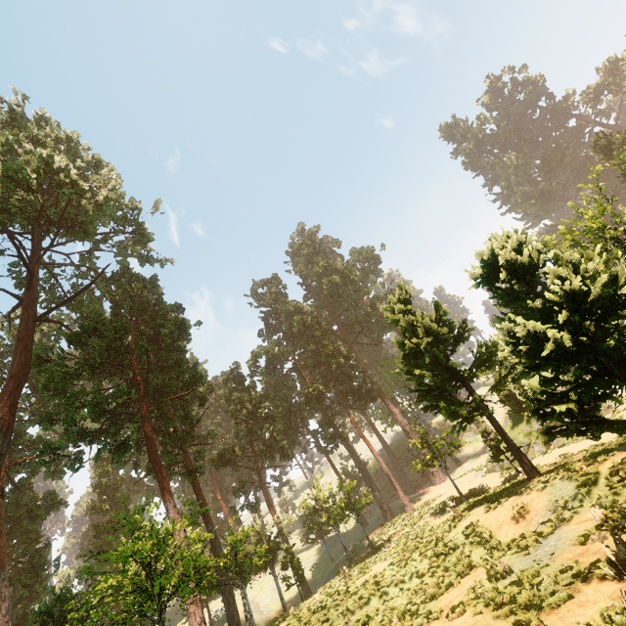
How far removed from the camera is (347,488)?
940 inches

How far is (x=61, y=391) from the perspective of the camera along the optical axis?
2245cm

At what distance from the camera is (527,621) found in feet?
19.4

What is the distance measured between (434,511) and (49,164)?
3878 centimetres

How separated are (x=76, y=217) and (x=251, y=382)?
24292 mm

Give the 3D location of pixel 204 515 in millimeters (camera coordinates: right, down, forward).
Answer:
(-8493, 15948, 24594)

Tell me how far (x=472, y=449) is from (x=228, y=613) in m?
45.2

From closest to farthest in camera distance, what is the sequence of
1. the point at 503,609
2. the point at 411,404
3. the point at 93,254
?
the point at 503,609 → the point at 411,404 → the point at 93,254

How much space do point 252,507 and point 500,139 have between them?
91561 millimetres

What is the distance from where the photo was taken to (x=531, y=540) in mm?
9180

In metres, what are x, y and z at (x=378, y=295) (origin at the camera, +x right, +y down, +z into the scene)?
(9.53, -2.51, 45.84)

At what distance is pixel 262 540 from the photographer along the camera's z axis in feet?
88.4

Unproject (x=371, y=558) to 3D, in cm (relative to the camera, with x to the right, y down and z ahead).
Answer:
(387, 1635, 2080)

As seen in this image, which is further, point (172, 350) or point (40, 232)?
point (40, 232)

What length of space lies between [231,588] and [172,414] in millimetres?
14660

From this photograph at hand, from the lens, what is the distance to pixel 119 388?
19.8m

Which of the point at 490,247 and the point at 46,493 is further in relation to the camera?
the point at 46,493

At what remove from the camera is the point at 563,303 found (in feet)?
16.9

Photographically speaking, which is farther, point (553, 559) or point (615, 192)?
point (615, 192)

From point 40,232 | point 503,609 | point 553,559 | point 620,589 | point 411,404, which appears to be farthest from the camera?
point 40,232

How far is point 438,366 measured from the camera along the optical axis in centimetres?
1535

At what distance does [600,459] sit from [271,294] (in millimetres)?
42156

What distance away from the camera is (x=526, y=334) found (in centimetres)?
548
